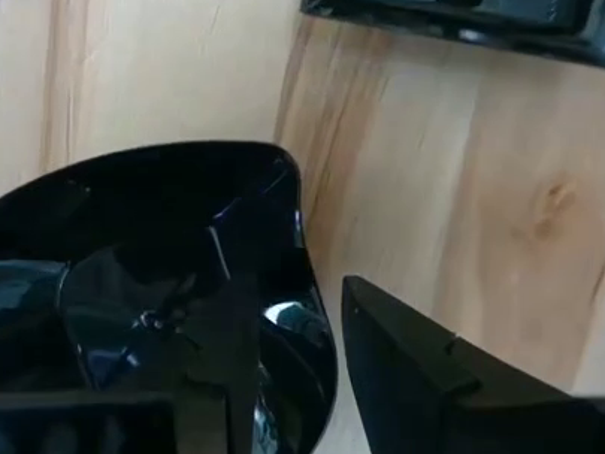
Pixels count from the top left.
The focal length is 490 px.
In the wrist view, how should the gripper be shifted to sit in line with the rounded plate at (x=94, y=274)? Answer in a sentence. Correction is 45 mm left and 8 mm up.
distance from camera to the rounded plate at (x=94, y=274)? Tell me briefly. 103 mm.
